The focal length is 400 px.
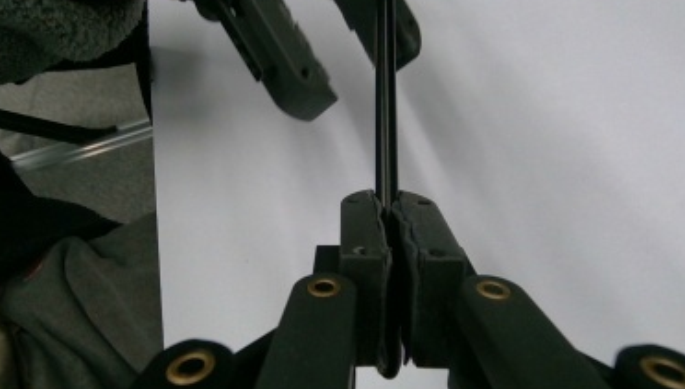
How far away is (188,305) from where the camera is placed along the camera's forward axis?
19.3 centimetres

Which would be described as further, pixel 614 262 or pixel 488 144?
pixel 488 144

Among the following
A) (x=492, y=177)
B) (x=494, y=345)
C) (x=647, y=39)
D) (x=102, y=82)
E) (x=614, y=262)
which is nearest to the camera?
(x=494, y=345)

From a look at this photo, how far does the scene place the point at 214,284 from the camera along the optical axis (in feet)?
0.643

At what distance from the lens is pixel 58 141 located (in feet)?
3.400

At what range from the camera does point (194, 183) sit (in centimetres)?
23.2

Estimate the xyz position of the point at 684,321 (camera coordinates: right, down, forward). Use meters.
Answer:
(0.132, 0.049, 0.153)

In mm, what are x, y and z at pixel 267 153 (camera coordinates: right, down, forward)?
(-43, -24, 234)

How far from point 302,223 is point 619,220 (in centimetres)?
14.7

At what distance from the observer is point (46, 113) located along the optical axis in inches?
46.85

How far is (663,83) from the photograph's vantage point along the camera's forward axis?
8.32 inches

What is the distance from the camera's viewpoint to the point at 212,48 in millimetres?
295

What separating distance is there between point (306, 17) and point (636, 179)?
9.13 inches

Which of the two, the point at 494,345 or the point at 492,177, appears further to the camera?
the point at 492,177

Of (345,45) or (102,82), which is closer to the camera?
(345,45)

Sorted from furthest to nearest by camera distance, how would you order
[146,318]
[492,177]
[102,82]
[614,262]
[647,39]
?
[102,82], [146,318], [647,39], [492,177], [614,262]

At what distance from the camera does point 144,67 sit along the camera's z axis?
0.982 feet

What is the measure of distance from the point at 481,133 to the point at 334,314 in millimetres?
180

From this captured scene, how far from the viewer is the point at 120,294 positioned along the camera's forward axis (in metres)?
0.305

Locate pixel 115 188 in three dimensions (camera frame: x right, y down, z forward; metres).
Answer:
(-0.575, -0.014, 1.009)

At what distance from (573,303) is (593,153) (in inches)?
3.11

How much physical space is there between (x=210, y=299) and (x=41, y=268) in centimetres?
22.4

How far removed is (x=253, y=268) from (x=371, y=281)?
13.5 cm
